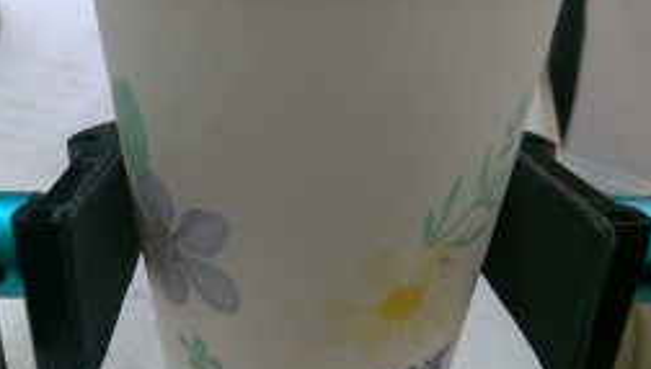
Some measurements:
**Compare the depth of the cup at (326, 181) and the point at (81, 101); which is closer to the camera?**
the cup at (326, 181)

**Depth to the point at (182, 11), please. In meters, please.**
0.058 meters

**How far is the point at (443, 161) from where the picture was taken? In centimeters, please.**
6.9 centimeters

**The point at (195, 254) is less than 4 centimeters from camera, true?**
no

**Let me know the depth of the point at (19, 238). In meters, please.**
0.068 meters

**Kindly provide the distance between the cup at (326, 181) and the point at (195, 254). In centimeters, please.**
2.3 centimeters

